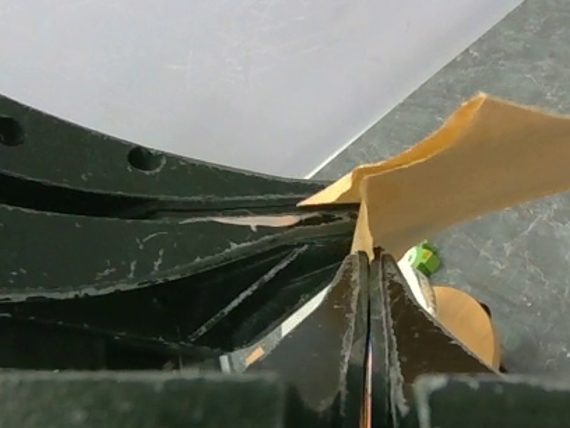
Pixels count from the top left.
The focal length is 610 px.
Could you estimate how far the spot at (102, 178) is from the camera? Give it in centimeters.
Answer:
16.0 cm
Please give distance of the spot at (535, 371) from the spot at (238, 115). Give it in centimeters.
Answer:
55.1 cm
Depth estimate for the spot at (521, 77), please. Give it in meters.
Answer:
0.684 m
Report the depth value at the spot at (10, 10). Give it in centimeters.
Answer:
73.6 cm
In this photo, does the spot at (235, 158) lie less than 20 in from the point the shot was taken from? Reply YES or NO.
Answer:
NO
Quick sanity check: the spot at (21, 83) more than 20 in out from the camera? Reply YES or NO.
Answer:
YES
